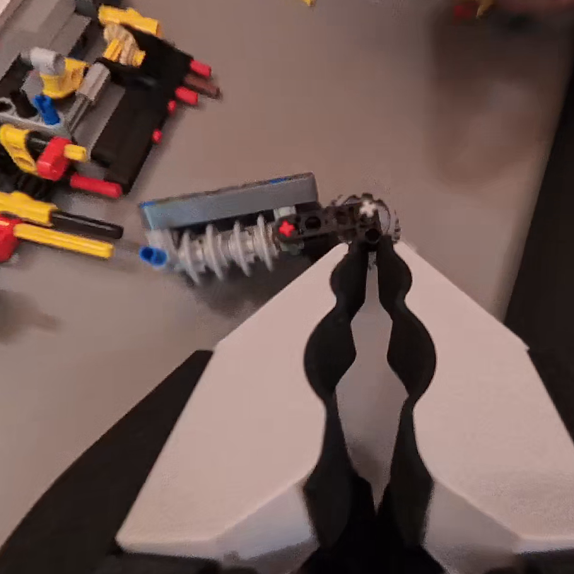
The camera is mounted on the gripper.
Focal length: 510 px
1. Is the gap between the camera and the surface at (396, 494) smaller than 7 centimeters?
no
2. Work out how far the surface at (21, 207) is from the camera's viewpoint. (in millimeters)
roughly 189 millimeters
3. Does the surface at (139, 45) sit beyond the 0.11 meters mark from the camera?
yes
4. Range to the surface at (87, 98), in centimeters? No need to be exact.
roughly 21 centimeters
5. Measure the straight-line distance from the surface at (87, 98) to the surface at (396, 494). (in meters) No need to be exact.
roughly 0.19 meters
